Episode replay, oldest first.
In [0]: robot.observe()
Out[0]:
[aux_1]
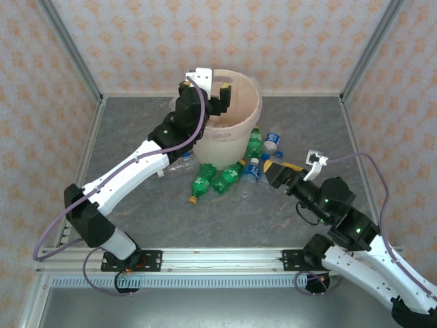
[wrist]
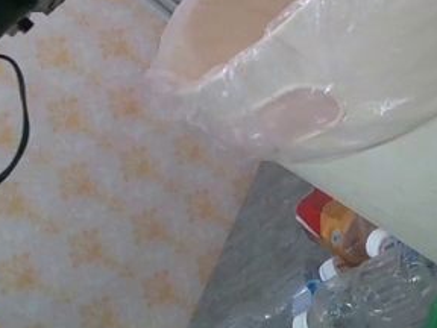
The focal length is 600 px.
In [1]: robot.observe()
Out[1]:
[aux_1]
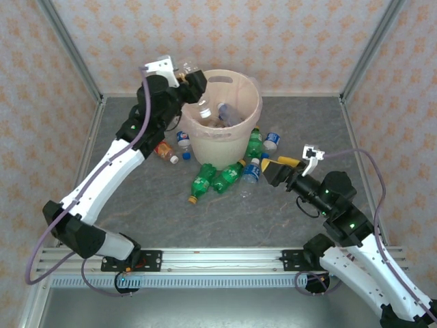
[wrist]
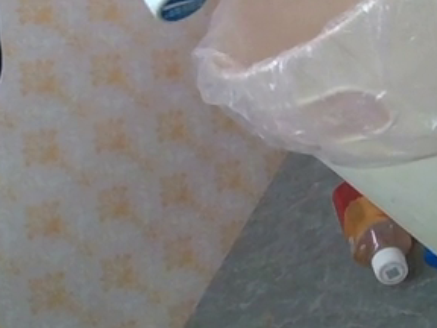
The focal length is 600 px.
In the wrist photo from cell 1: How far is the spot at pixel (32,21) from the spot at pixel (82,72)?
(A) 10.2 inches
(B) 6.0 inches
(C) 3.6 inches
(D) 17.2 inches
C

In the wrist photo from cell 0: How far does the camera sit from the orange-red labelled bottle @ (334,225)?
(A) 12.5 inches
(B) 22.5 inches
B

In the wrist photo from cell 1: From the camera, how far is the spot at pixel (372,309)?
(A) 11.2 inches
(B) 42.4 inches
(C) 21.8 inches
C

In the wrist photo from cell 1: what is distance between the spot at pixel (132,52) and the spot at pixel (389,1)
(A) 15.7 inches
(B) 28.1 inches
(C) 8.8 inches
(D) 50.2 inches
B

